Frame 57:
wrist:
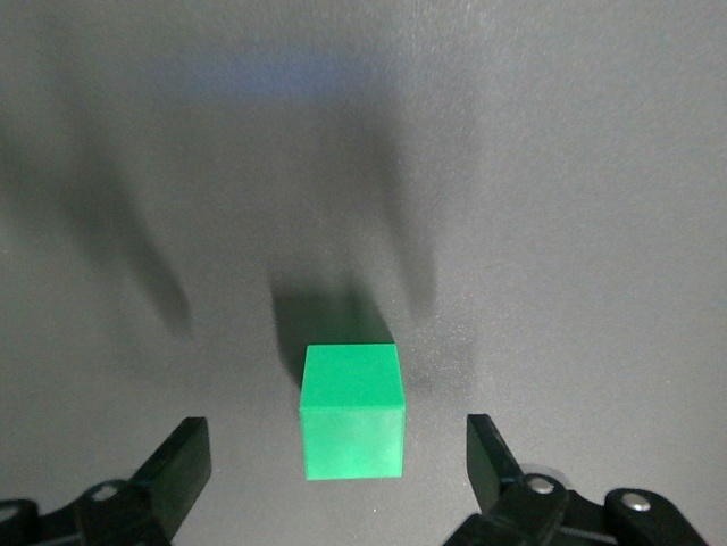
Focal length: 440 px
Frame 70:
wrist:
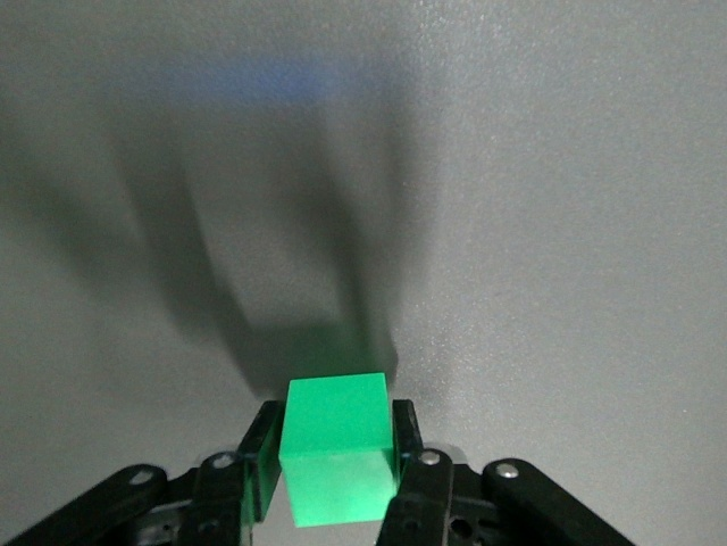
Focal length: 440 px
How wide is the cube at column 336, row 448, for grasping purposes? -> 0.035 m
